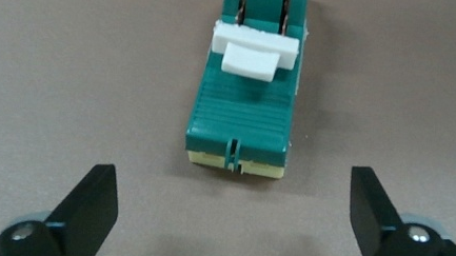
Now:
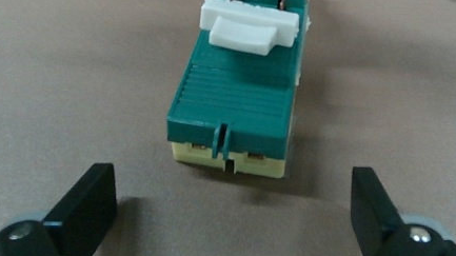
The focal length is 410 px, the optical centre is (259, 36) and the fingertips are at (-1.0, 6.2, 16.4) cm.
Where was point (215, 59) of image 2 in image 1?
[225, 78]
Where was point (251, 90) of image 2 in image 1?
[257, 107]
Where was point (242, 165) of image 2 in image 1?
[248, 168]
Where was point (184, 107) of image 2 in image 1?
[200, 123]
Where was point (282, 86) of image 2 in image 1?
[284, 104]
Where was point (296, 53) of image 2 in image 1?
[296, 71]
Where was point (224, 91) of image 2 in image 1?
[234, 108]
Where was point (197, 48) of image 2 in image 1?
[209, 67]
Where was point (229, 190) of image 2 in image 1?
[236, 188]
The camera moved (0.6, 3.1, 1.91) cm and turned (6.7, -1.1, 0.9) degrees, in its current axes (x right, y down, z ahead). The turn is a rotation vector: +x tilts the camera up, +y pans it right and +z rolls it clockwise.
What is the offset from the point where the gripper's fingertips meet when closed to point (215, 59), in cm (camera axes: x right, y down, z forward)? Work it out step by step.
In image 1: (225, 78)
Lens distortion: small
Corrected for the turn = (225, 78) rotated by (-6.7, 1.1, -0.9) degrees = (233, 128)
Disparity in y = 128 - 59 = 69 px
Pixels from centre = 128 - 36 = 92 px
Depth = (focal length * move down - pixels from centre * move ahead) / disparity = (410 * 3.1 - 92 * 1.91) / 69 = (1271 - 175.72) / 69 = 1095.28 / 69 = 15.9 cm
Right of the camera = (x - centre x) * depth / focal length = (215 - 259) * 15.9 / 410 = -1.7 cm
Down from the camera = (y - centre y) * depth / focal length = (59 - 36) * 15.9 / 410 = 0.9 cm
Offset = (right, down, depth) - fingertips = (-1.7, 0.9, 15.9) - (-1.0, 6.2, 16.4) = (-0.7, -5.3, -0.5) cm
Between the fingers? no
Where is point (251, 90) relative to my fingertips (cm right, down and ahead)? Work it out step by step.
In image 1: (257, 107)
Lens distortion: small
Corrected for the turn = (257, 107) rotated by (-6.7, 1.1, -0.9) degrees = (266, 158)
Disparity in y = 158 - 90 = 68 px
Pixels from centre = 158 - 36 = 122 px
Depth = (focal length * move down - pixels from centre * move ahead) / disparity = (410 * 3.1 - 122 * 1.91) / 68 = (1271 - 233.02) / 68 = 1037.98 / 68 = 15.3 cm
Right of the camera = (x - centre x) * depth / focal length = (251 - 259) * 15.3 / 410 = -0.3 cm
Down from the camera = (y - centre y) * depth / focal length = (90 - 36) * 15.3 / 410 = 2.0 cm
Offset = (right, down, depth) - fingertips = (-0.3, 2.0, 15.3) - (-1.0, 6.2, 16.4) = (0.7, -4.2, -1.1) cm
Between the fingers? no
